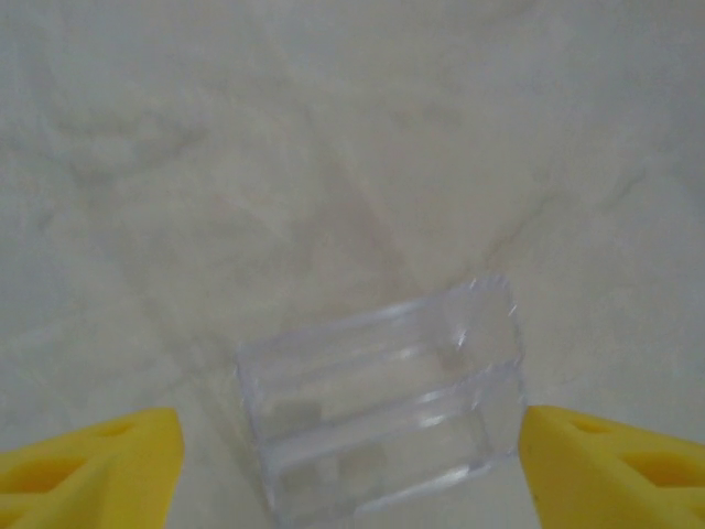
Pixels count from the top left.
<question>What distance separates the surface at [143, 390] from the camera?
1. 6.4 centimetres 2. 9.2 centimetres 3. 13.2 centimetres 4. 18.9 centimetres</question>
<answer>4</answer>
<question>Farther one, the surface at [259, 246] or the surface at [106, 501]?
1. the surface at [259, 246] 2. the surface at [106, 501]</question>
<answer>1</answer>
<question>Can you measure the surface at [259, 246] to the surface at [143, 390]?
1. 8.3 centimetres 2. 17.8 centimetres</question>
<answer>1</answer>
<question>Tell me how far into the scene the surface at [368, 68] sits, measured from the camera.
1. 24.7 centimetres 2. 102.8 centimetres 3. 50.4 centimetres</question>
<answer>1</answer>
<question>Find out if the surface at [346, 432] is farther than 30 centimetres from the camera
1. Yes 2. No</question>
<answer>2</answer>
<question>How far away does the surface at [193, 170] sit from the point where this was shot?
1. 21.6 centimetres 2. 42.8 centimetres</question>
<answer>1</answer>
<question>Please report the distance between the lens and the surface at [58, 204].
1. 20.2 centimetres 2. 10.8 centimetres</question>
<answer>1</answer>
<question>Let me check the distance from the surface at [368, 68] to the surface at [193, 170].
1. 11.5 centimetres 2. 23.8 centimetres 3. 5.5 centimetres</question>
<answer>1</answer>
